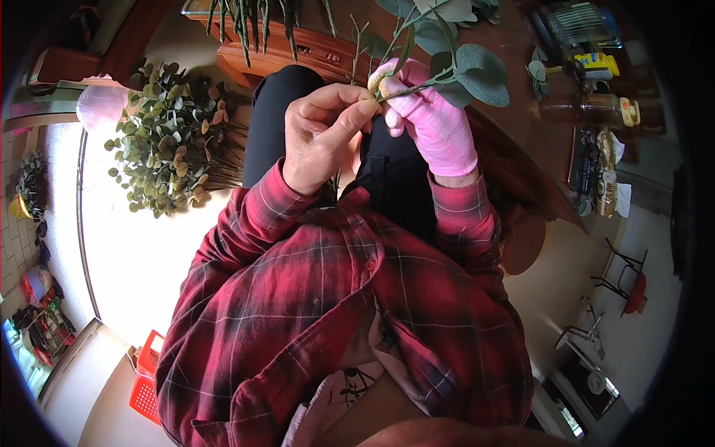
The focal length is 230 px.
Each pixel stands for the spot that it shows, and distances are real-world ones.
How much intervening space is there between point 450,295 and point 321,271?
0.397ft

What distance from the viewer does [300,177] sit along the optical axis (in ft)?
0.68

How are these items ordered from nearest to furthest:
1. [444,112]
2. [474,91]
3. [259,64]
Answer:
1. [474,91]
2. [444,112]
3. [259,64]

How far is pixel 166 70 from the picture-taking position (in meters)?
0.50

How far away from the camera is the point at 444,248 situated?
12.22 inches

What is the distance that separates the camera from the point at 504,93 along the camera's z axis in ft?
0.35

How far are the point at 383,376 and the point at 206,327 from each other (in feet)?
0.50

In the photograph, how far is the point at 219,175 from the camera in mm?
744

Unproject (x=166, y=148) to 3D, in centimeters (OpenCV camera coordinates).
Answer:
(-54.4, -23.3, 54.2)

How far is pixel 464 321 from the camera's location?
0.17 m

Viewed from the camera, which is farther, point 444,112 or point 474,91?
point 444,112

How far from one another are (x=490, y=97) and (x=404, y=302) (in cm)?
17.5

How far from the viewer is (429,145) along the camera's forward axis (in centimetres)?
18.9

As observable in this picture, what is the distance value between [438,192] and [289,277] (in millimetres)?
191

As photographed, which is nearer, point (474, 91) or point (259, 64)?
point (474, 91)

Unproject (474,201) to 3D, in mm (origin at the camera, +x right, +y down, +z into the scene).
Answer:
(156, -24, 230)

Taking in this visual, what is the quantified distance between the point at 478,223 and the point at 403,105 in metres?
0.18

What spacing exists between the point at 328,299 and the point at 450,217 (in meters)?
0.19

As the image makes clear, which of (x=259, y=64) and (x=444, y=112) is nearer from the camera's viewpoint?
(x=444, y=112)

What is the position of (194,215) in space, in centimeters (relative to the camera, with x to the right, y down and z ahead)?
(-57.3, -2.9, 78.0)

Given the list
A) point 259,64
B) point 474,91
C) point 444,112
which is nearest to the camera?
point 474,91

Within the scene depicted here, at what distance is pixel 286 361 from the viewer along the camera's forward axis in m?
0.12

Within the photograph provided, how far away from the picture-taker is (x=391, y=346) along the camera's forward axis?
15.7cm
